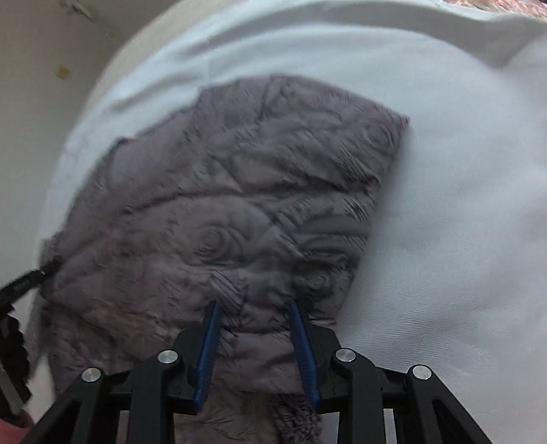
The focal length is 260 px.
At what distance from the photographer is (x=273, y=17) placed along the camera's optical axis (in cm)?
27.6

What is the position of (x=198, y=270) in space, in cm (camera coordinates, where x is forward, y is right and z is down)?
(14.9, -4.5, 2.9)

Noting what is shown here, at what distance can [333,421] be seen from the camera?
10.5 cm

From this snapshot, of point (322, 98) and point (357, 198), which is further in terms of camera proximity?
point (322, 98)

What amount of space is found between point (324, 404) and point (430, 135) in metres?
0.167

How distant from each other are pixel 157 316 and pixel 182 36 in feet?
1.800

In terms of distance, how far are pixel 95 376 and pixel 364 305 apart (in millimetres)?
131

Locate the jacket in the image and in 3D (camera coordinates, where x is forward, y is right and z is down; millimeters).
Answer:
[237, 206], at (155, -22, -10)

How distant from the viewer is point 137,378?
5.8 cm

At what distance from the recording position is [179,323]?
14.2 cm

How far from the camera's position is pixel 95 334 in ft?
0.662

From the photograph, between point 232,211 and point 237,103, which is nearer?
point 232,211

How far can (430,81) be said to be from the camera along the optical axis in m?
0.157

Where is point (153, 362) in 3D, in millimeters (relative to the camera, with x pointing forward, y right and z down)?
(67, -37, 44)

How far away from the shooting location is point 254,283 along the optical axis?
0.133m

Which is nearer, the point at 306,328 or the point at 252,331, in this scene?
the point at 306,328

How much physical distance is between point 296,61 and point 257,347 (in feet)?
0.803

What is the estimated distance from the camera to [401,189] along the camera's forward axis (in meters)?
0.145
